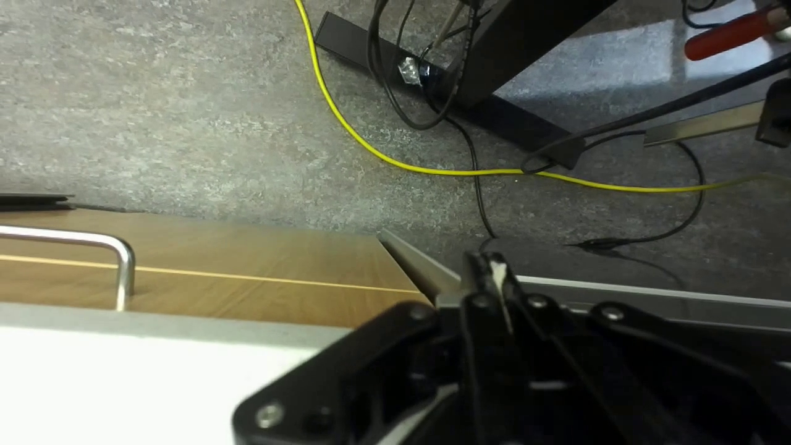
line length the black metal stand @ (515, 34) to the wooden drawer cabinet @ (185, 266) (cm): 45.1
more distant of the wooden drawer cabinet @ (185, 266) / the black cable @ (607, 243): black cable
